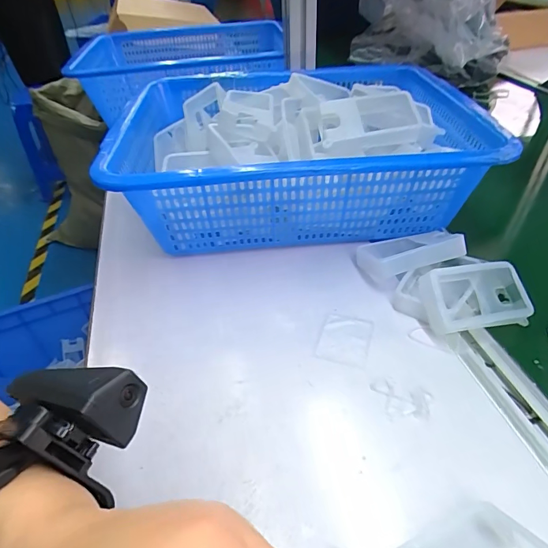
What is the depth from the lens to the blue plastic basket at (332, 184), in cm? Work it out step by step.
Opposite edges: (91, 173), (520, 141)
Physical size across the line of sight ≈ 51.1 cm
Size in the image = sqrt((520 - 91)^2 + (173 - 141)^2) = 430 px
Focal length ≈ 390 px
Depth = focal length * physical size / size in the image = 390 * 51.1 / 430 = 46.3 cm
